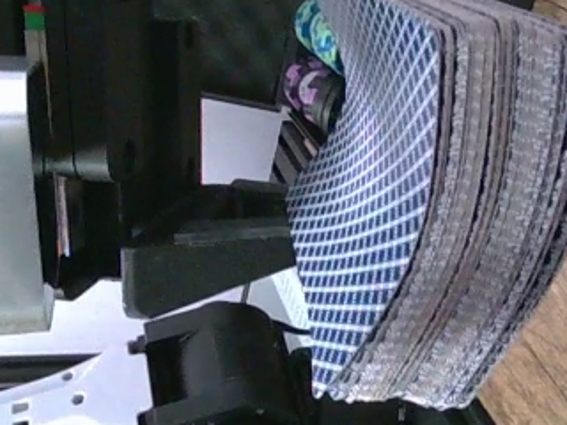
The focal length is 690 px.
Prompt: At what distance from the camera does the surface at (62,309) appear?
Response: 685 millimeters, roughly.

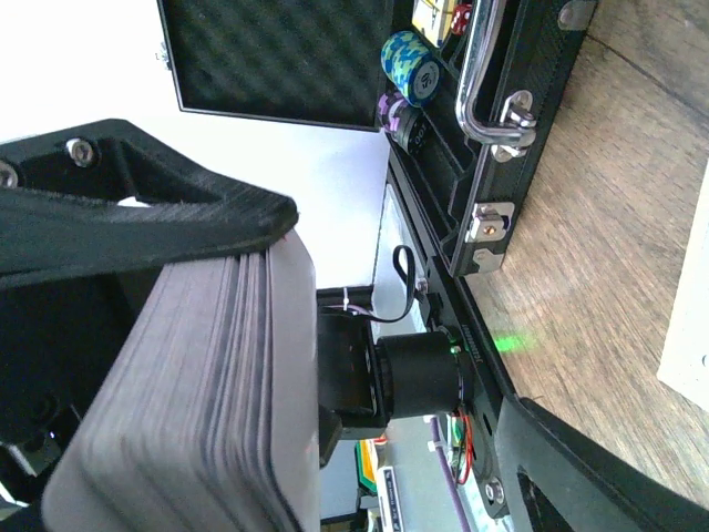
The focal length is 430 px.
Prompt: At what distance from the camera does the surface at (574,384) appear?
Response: 210 millimeters, roughly.

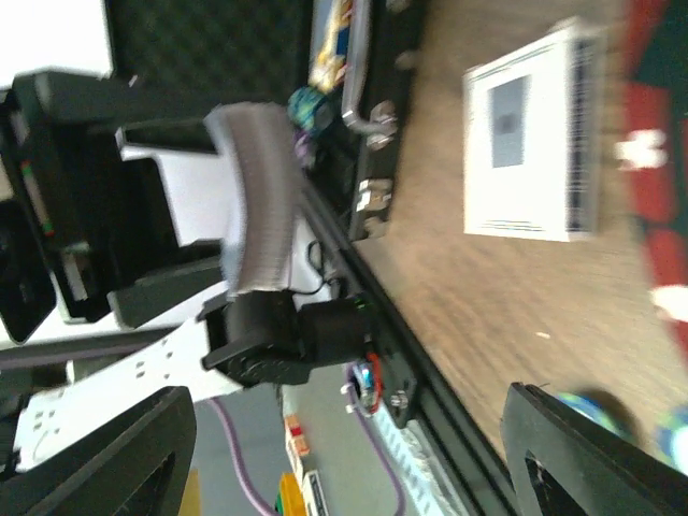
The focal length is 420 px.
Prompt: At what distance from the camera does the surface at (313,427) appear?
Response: 674 millimeters, roughly.

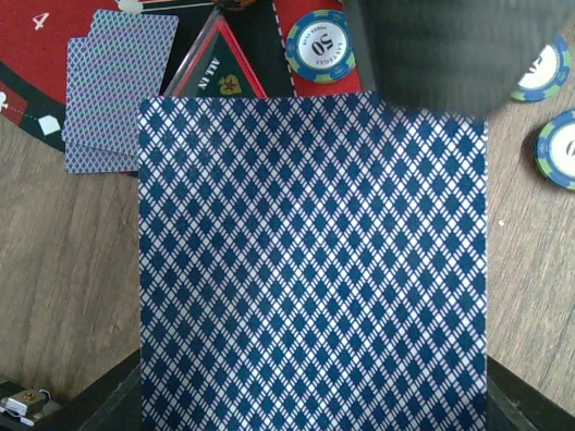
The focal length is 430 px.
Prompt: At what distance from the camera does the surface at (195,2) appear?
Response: 253 millimeters, roughly.

